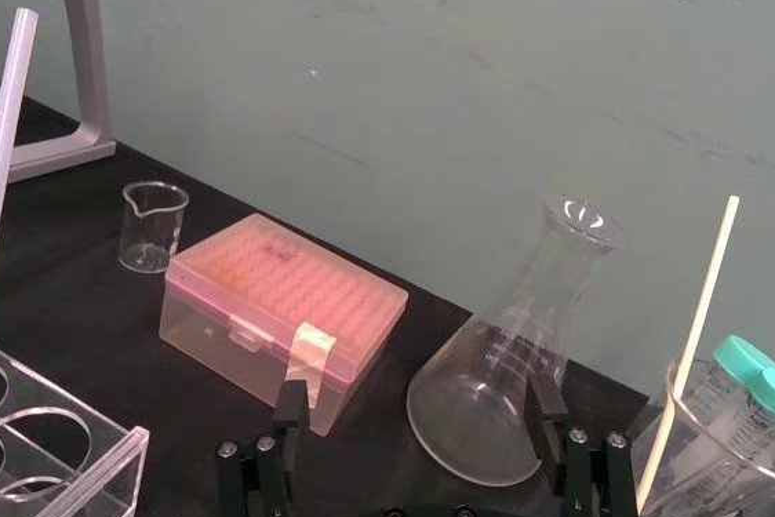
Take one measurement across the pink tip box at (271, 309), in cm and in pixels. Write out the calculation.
True span ~ 11.7 cm
Opposite edges: (176, 255), (368, 366)
Span in the image = sqrt((368 - 176)**2 + (366 - 255)**2) = 222 px
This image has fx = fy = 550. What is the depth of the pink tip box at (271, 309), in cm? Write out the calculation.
Distance from the camera = focal length * true span / span in the image = 550 * 11.7 / 222 = 29.0 cm
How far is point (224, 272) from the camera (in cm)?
29.6
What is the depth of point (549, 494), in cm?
29.9
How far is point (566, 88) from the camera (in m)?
0.596
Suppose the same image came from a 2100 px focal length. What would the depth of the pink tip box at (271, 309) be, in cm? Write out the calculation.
Distance from the camera = focal length * true span / span in the image = 2100 * 11.7 / 222 = 110.7 cm
